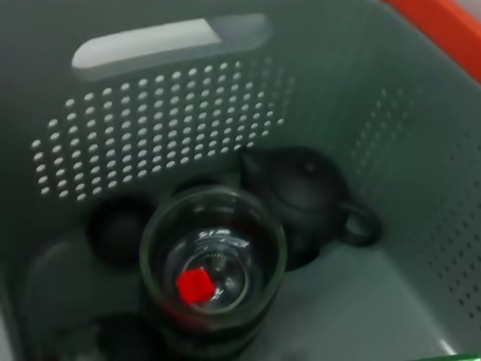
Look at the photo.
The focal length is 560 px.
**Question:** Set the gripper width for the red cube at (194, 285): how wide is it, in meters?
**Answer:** 0.020 m

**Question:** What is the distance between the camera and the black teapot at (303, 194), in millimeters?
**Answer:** 379 mm

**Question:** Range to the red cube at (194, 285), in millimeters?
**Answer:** 337 mm

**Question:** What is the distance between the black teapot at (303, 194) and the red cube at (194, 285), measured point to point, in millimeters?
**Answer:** 92 mm

